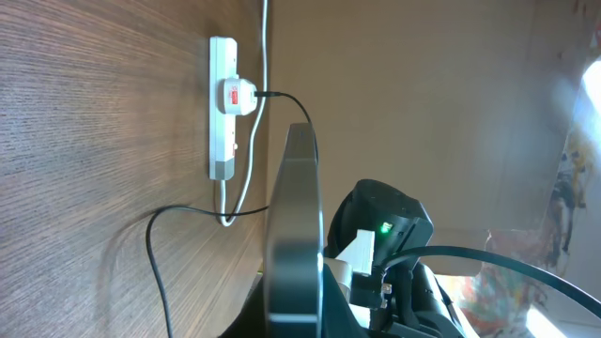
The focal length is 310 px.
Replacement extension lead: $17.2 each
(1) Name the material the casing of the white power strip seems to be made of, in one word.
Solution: Plastic
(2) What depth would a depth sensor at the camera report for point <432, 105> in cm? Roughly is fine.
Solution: approx. 78 centimeters
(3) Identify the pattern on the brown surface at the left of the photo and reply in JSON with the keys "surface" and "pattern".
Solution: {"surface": "brown surface", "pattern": "wood grain"}
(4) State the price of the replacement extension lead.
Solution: $17.2 each
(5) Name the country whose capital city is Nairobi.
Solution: Kenya
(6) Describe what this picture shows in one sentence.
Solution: A white power strip with a plug in it lies on a brown wood-grain surface beside black and white cables, with a dark gripper part in the foreground and black robotic equipment on the right.
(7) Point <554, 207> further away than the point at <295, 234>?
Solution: yes
